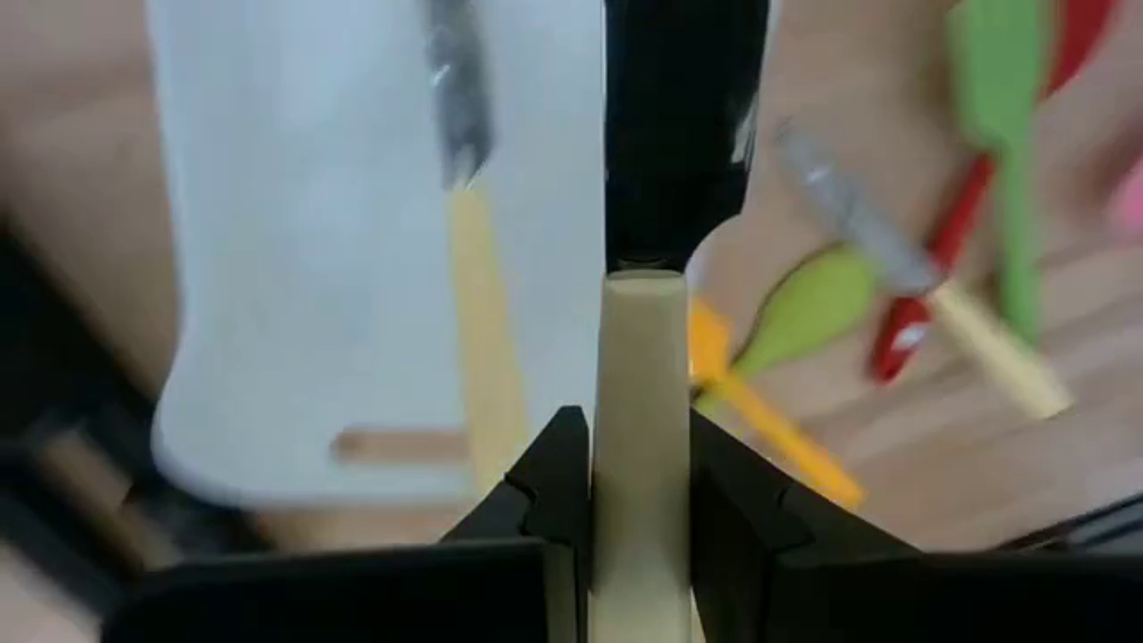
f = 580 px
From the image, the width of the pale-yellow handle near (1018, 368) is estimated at 20mm.
